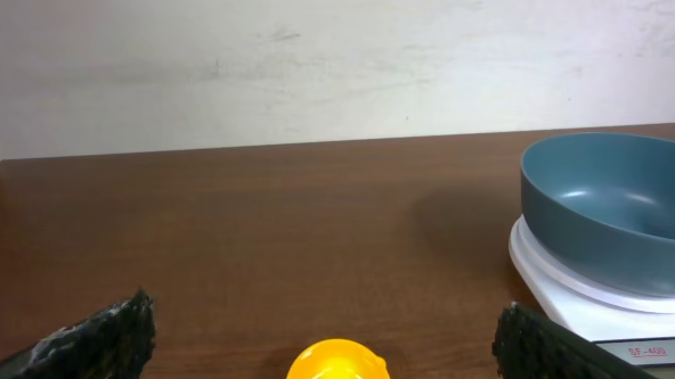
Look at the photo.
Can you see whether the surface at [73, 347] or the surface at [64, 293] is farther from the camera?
the surface at [64, 293]
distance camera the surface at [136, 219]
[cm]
44.8 cm
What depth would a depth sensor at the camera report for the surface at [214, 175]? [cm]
53.8 cm
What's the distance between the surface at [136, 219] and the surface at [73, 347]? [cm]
43.1 cm
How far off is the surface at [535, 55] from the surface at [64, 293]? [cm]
67.8 cm
